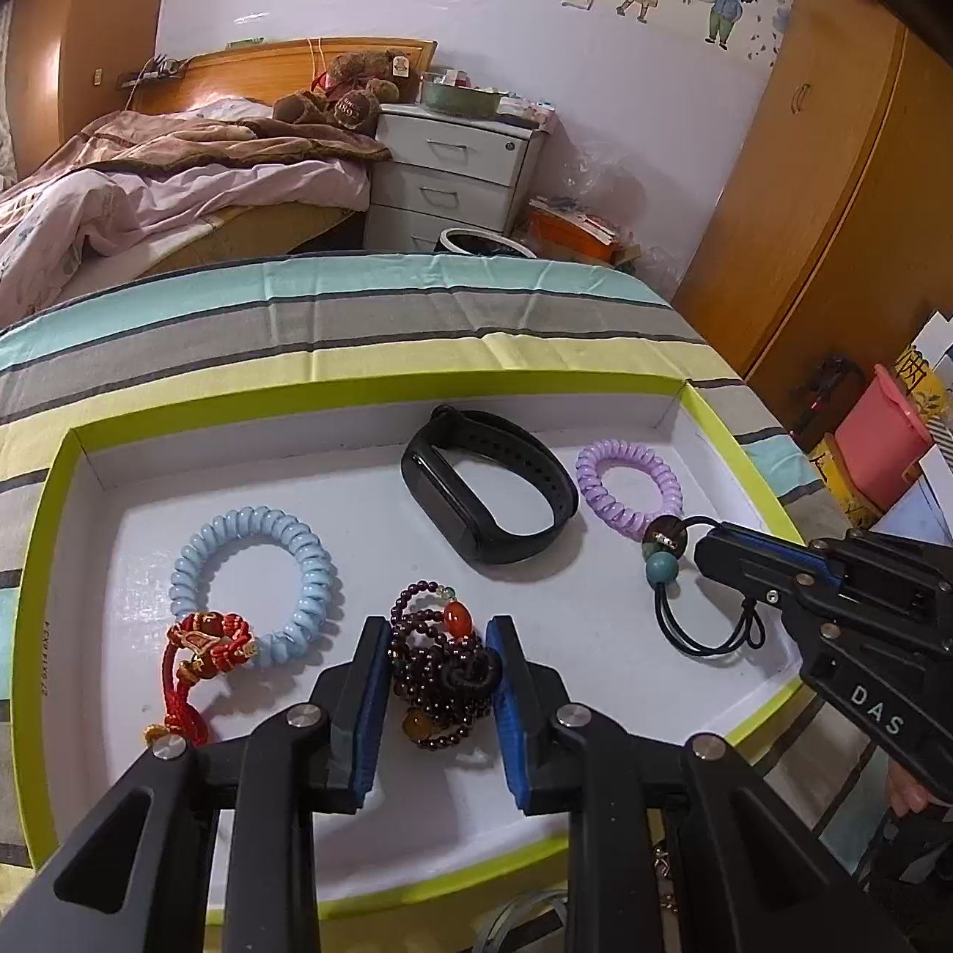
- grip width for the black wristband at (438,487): 2.4 inches.
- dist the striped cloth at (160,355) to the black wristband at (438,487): 6.6 inches.
